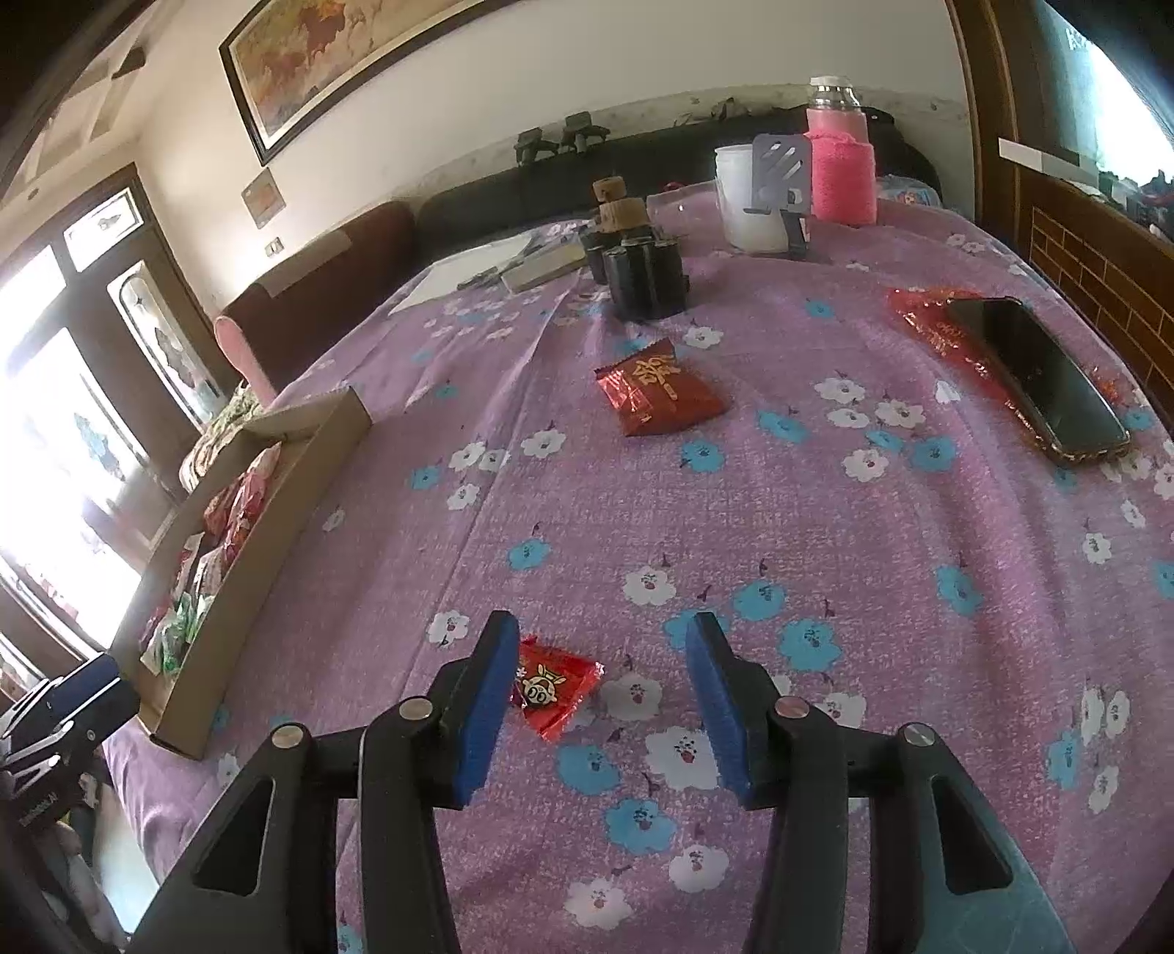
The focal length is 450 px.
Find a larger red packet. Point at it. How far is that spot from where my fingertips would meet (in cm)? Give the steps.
Where the fingertips would meet: pixel (602, 630), depth ≈ 12.9 cm
Larger red packet: pixel (661, 393), depth ≈ 22.7 cm
Ahead = object depth - fingertip depth = 22.7 - 12.9 = 9.8 cm
Right of the fingertips ≈ 3.1 cm
Down from the fingertips ≈ -9.4 cm
Total distance = √(ahead² + right² + down²) = √(9.8² + 3.1² + (-9.4)²) = 13.9 cm
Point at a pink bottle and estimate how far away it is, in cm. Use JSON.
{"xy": [841, 166], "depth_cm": 32.3}
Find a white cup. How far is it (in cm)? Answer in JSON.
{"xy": [745, 199], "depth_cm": 32.0}
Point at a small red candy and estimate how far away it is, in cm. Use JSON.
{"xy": [558, 687], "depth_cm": 14.1}
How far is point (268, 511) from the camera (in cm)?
23.3
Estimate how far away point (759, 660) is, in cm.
14.1
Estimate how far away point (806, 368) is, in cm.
23.3
